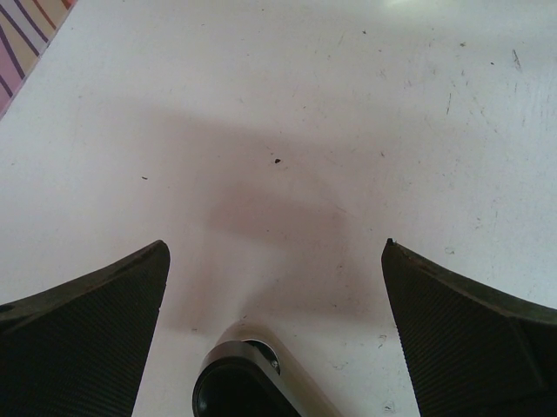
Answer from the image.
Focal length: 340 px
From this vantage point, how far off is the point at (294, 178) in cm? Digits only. 19.9
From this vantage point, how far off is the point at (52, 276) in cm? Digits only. 18.8
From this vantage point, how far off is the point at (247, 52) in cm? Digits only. 22.8
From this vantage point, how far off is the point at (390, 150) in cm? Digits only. 20.1
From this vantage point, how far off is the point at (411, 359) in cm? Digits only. 12.0
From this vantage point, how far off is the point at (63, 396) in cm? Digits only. 7.8
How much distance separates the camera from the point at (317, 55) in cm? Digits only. 22.5
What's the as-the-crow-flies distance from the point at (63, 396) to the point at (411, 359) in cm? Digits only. 10.6
